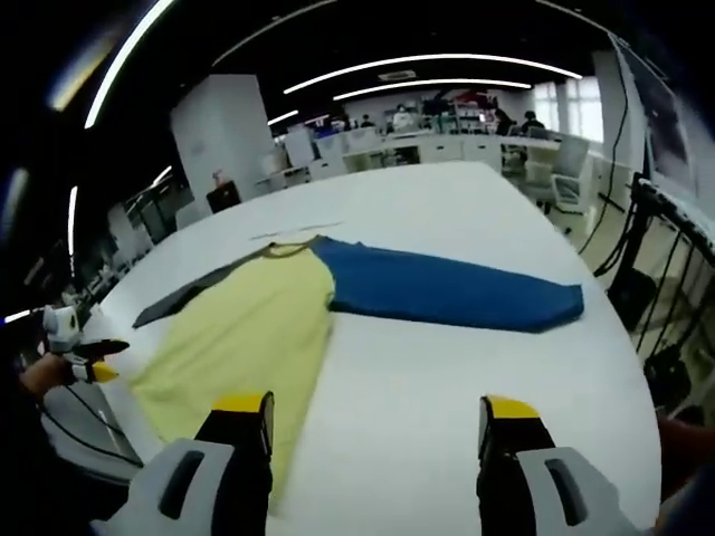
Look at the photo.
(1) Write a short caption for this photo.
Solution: A multicoloured long-sleeved top waits on a white table in front of a gripper.
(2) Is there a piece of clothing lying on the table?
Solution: Yes, a long-sleeved top is lying on the table.
(3) what's the real distance the blue sleeve near x=447, y=288 to the table near x=447, y=391
Roughly is fine.
Solution: Around 13 cm
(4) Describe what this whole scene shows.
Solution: A long-sleeved top with a yellow body, one blue sleeve and one dark sleeve is spread out on a white table. Yellow-tipped gripper jaws reach in from the bottom edge, and another gripper is at the left. Behind the table is an office-like room with desks, chairs, a few people and long bright ceiling lights.
(5) How far back from the lens is the table near x=447, y=391? Roughly is fine.
Solution: Around 17 cm
(6) The point at x=426, y=268 to the point at x=457, y=200, how far? Roughly is fine.
Solution: Around 29 cm
(7) what is distance of the blue sleeve near x=447, y=288 to the camera
Roughly is fine.
Solution: Around 26 cm
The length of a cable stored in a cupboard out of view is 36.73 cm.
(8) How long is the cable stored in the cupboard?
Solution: 36.73 cm
